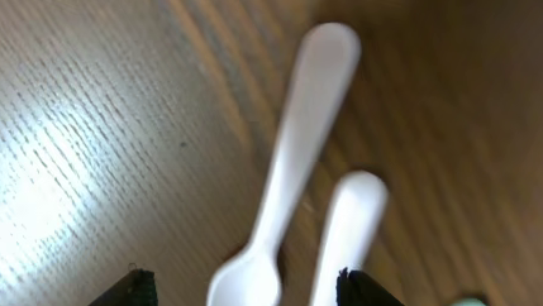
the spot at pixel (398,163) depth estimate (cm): 19.5
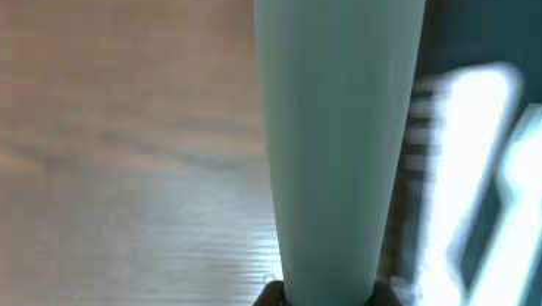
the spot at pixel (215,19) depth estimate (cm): 24.6
